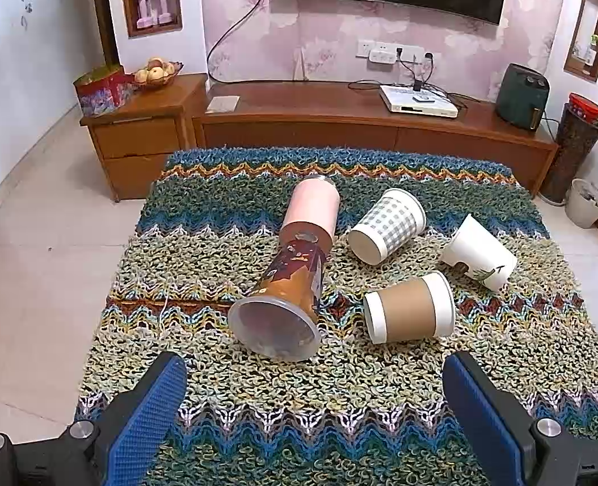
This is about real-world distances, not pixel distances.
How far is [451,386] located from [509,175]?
64.2 cm

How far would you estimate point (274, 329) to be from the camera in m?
0.351

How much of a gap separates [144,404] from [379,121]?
145.6 centimetres

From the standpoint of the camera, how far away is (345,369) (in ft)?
1.121

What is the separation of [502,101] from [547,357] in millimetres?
1594

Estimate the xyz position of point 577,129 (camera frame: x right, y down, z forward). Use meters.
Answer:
(1.405, -0.606, 1.285)

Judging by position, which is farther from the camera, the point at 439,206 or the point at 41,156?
the point at 41,156

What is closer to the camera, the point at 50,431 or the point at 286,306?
the point at 286,306

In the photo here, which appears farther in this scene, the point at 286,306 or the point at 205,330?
the point at 205,330

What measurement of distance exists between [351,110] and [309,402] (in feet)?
4.339

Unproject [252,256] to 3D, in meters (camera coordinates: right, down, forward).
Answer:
(-0.061, 0.018, 0.449)

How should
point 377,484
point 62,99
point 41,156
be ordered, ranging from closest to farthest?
point 377,484 → point 41,156 → point 62,99

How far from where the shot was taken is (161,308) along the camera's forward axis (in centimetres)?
39.3

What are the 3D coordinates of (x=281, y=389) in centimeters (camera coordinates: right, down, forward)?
(-1.8, 14.7, 32.9)

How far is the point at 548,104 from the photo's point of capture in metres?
1.469

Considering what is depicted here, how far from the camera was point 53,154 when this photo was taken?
196.0 cm

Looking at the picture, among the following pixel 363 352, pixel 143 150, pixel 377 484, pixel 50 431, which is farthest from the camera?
pixel 143 150

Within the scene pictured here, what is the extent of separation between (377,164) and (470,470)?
49.9 cm

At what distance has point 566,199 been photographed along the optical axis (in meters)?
1.567

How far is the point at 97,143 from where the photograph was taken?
1.324 meters

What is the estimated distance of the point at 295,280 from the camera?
333 millimetres

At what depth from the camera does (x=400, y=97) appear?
4.730 ft

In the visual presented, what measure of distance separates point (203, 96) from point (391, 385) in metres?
1.522
